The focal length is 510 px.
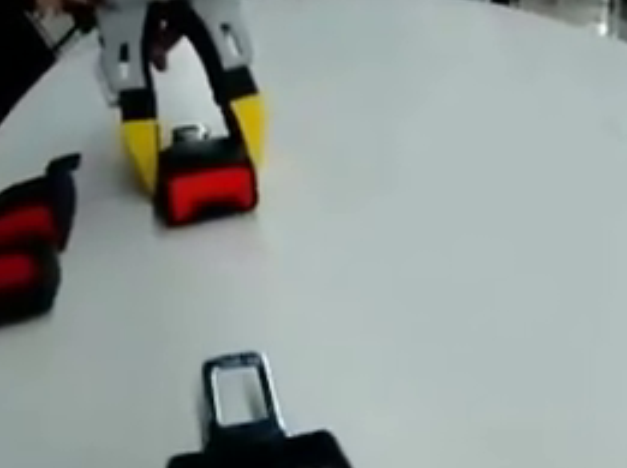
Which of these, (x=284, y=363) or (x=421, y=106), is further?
(x=421, y=106)

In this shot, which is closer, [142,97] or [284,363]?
[284,363]

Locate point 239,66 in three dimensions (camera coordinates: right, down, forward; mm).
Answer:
(-44, -106, 302)

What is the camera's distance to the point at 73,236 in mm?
263

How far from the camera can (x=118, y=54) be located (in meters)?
0.283

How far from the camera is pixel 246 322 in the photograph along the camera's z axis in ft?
0.638

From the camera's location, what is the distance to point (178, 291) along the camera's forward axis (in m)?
0.214

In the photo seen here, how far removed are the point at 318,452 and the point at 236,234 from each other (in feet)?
0.498

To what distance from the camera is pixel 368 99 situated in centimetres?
44.4

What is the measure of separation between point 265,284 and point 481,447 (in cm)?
11.4

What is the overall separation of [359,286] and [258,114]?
141 mm

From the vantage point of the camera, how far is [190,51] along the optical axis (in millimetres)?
746

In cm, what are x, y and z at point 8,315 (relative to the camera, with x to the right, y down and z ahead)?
(-13.6, 3.3, 19.5)

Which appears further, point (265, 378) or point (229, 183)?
point (229, 183)

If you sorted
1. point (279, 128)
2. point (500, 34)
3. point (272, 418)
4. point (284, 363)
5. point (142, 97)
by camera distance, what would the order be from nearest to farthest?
point (272, 418) < point (284, 363) < point (142, 97) < point (279, 128) < point (500, 34)

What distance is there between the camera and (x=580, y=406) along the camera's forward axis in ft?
0.495

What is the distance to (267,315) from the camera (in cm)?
19.7

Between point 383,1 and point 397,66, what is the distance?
0.801 m

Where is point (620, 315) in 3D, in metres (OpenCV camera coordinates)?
(0.135, 0.030, 0.190)

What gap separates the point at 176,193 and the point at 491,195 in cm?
17.5

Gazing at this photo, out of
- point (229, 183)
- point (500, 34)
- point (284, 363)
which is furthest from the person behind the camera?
point (500, 34)

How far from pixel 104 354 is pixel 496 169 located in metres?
0.255

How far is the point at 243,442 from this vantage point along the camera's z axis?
122 millimetres
